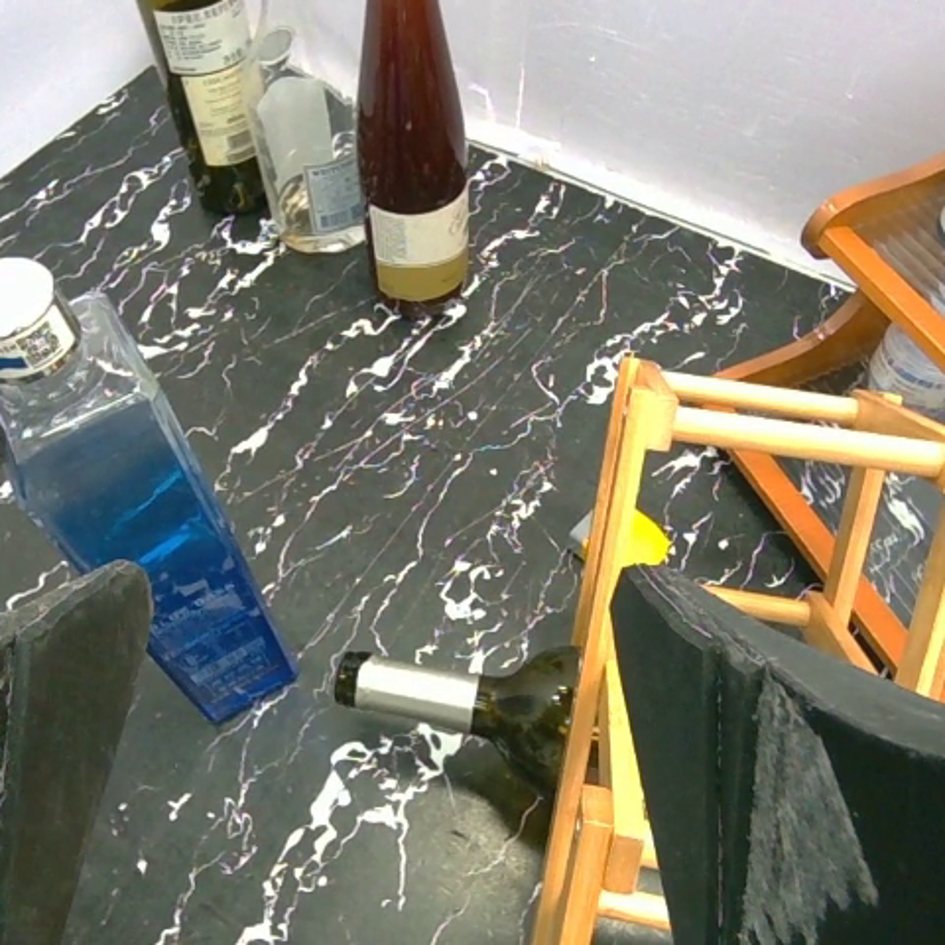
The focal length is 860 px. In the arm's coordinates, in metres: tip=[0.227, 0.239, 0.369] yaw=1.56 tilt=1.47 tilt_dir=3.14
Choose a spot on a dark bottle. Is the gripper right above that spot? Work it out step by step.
Dark bottle: at (410, 126)
Spot straight below the gripper: (453, 895)
Gap right in the picture ≈ -0.008 m
Gap up in the picture ≈ 0.402 m
Picture right, in the arm's axes = (cos(yaw), sin(yaw)) = (cos(1.56), sin(1.56)) = (0.011, 1.000)
Picture up, in the arm's axes = (-sin(yaw), cos(yaw)) = (-1.000, 0.011)
Move = gap right × picture right + gap up × picture up = -0.008 × (0.011, 1.000) + 0.402 × (-1.000, 0.011) = (-0.402, -0.004) m
Goal = tip + move = (0.227, 0.239) + (-0.402, -0.004) = (-0.175, 0.235) m
Length of the move = √((-0.402)² + (-0.004)²) = 0.402 m
Lined up (within 0.02 m)? 0.402 ≥ 0.02, so no
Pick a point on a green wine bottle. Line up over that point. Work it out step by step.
Green wine bottle: at (508, 709)
Spot straight below the gripper: (453, 895)
Gap right in the picture ≈ 0.031 m
Gap up in the picture ≈ 0.065 m
Picture right, in the arm's axes = (cos(yaw), sin(yaw)) = (cos(1.56), sin(1.56)) = (0.011, 1.000)
Picture up, in the arm's axes = (-sin(yaw), cos(yaw)) = (-1.000, 0.011)
Move = gap right × picture right + gap up × picture up = 0.031 × (0.011, 1.000) + 0.065 × (-1.000, 0.011) = (-0.065, 0.032) m
Goal = tip + move = (0.227, 0.239) + (-0.065, 0.032) = (0.162, 0.271) m
Length of the move = √((-0.065)² + 0.032²) = 0.072 m
Lined up before moving (within 0.02 m)? 0.072 ≥ 0.02, so no
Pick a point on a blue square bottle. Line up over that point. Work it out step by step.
Blue square bottle: at (115, 493)
Spot straight below the gripper: (453, 895)
Gap right in the picture ≈ -0.107 m
Gap up in the picture ≈ 0.095 m
Picture right, in the arm's axes = (cos(yaw), sin(yaw)) = (cos(1.56), sin(1.56)) = (0.011, 1.000)
Picture up, in the arm's axes = (-sin(yaw), cos(yaw)) = (-1.000, 0.011)
Move = gap right × picture right + gap up × picture up = -0.107 × (0.011, 1.000) + 0.095 × (-1.000, 0.011) = (-0.096, -0.106) m
Goal = tip + move = (0.227, 0.239) + (-0.096, -0.106) = (0.131, 0.133) m
Length of the move = √((-0.096)² + (-0.106)²) = 0.143 m
Lined up before moving (within 0.02 m)? 0.143 ≥ 0.02, so no
